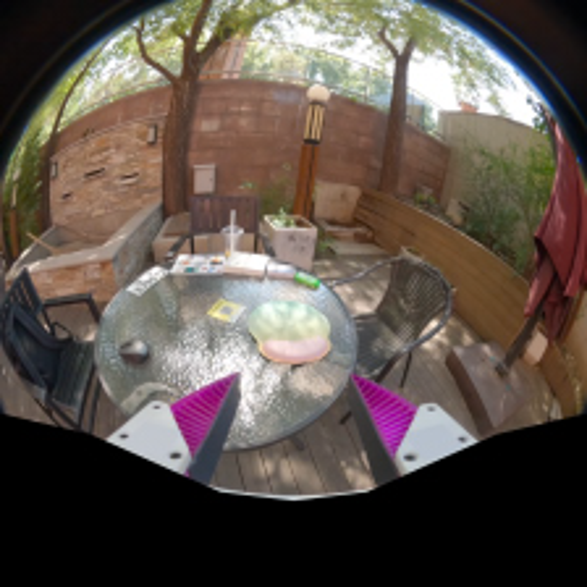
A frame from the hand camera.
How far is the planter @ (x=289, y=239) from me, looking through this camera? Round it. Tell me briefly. Maybe 7 ft.
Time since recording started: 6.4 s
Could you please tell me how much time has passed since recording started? 6.4 s
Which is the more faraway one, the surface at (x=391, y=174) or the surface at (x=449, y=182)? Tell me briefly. Probably the surface at (x=449, y=182).
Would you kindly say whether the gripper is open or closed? The gripper is open.
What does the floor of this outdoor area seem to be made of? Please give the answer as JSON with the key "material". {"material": "wood"}
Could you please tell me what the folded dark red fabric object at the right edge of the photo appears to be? It appears to be a closed patio umbrella.
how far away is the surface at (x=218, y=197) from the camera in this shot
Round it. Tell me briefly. Maybe 5 ft.
